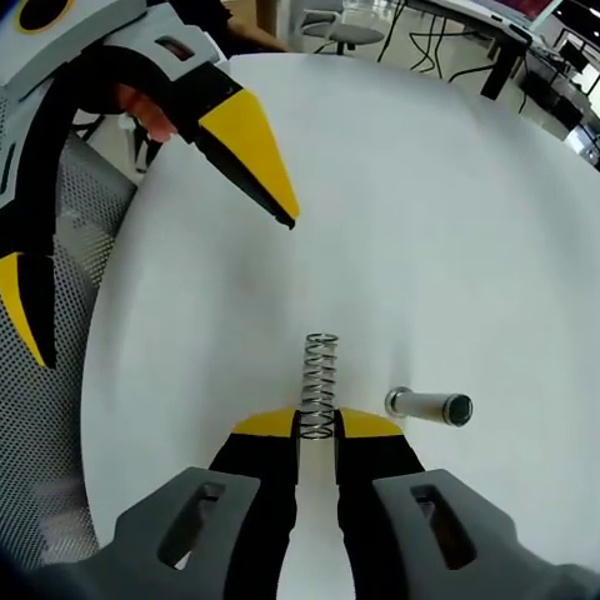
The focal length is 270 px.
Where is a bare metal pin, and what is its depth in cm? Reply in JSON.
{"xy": [429, 405], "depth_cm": 8.5}
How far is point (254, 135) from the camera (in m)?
0.073
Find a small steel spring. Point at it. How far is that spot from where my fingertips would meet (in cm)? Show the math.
Where the fingertips would meet: at (317, 415), depth ~ 12.5 cm
Small steel spring: at (321, 368), depth ~ 12.0 cm
Forward = object depth - fingertip depth = 12.0 - 12.5 = -0.5 cm
Right of the fingertips ~ 0.2 cm
Down from the fingertips ~ -2.8 cm
Straight-line distance = sqrt(forward**2 + right**2 + down**2) = sqrt((-0.5)**2 + 0.2**2 + (-2.8)**2) = 2.9 cm
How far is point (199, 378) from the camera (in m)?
0.125
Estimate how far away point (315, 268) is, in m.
0.148
